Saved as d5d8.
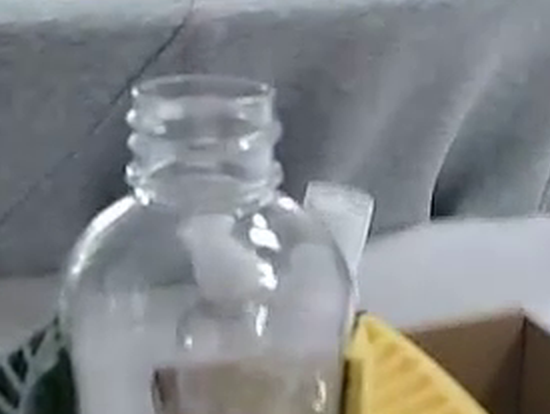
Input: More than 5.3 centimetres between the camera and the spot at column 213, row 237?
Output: yes
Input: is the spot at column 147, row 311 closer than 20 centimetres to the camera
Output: yes
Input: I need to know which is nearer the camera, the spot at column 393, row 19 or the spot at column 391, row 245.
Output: spot at column 393, row 19
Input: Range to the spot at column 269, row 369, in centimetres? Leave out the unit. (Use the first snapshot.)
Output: 11.1
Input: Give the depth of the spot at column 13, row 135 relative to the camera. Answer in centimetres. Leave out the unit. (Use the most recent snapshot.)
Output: 37.2
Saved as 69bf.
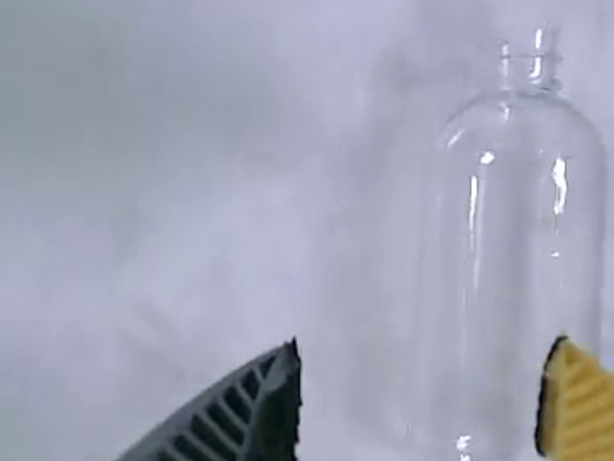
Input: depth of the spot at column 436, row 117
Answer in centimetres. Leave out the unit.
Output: 19.5
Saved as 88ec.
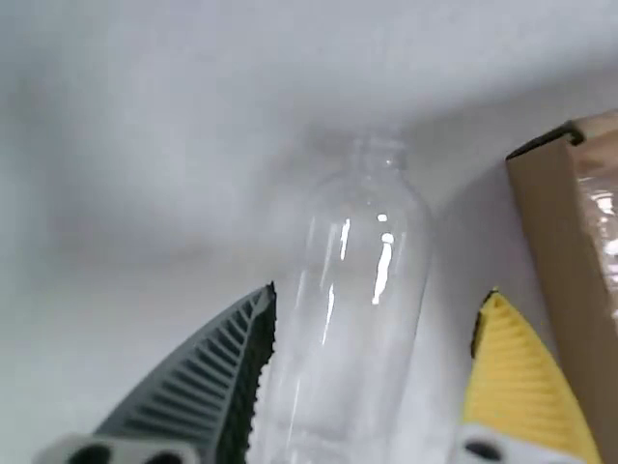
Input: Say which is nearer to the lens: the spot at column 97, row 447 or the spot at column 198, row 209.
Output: spot at column 97, row 447
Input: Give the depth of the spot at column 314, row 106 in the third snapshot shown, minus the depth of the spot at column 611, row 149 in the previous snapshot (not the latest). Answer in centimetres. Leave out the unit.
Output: -3.1
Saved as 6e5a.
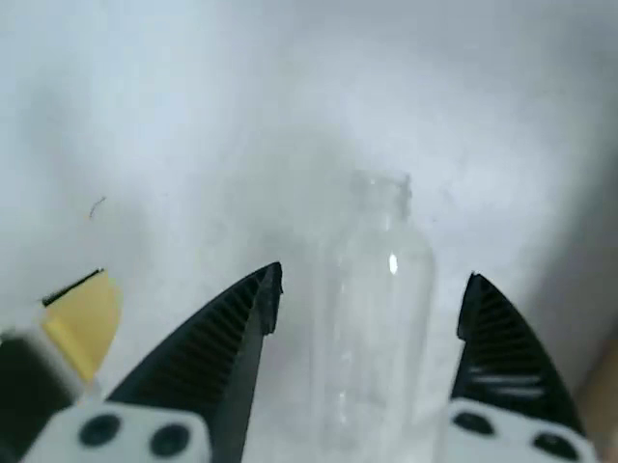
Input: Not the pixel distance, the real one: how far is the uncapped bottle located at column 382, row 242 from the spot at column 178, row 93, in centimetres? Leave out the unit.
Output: 15.6
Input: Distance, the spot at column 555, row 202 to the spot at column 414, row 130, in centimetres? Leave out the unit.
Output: 7.4
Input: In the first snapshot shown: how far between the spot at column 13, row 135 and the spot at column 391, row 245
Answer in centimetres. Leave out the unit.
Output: 24.4
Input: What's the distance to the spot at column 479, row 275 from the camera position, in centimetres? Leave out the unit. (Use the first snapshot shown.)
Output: 50.1
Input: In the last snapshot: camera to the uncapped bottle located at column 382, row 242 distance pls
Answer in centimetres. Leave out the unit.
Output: 21.2
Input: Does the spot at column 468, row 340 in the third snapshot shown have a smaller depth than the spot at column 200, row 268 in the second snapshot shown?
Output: yes
